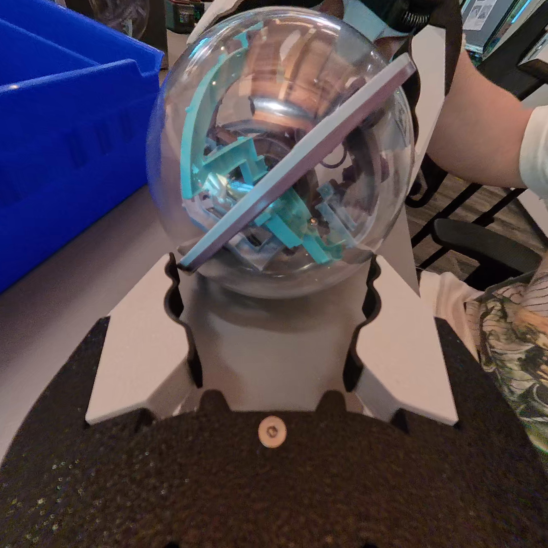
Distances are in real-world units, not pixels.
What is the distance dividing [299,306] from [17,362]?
181 mm

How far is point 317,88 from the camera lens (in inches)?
3.52

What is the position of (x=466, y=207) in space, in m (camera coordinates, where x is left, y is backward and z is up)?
(-1.908, -2.282, 0.659)

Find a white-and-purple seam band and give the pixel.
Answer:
(296, 160)

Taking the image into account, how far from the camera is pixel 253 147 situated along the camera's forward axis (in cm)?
8.7

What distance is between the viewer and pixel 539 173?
24.8 centimetres

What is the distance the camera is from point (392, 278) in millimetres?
105

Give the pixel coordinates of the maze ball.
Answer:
(281, 148)

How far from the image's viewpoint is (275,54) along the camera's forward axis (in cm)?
9.1

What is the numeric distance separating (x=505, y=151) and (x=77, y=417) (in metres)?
0.401

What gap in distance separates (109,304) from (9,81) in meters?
0.253

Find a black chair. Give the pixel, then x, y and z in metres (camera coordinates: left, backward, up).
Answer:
(489, 252), at (-0.387, -0.413, 0.039)

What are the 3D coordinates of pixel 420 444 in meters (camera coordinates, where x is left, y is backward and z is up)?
(-0.033, -0.052, -0.038)

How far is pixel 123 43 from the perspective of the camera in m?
0.174

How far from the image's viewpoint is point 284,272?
0.103 m

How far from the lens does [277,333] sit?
0.590ft

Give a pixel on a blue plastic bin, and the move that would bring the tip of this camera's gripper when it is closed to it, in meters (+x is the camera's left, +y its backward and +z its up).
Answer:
(59, 133), offset (0.122, 0.022, 0.065)

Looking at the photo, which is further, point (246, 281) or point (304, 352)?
point (304, 352)

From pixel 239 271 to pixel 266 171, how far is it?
4.4cm

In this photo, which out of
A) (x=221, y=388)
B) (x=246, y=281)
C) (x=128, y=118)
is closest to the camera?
(x=246, y=281)

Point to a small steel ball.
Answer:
(312,220)

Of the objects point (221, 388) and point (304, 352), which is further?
point (304, 352)
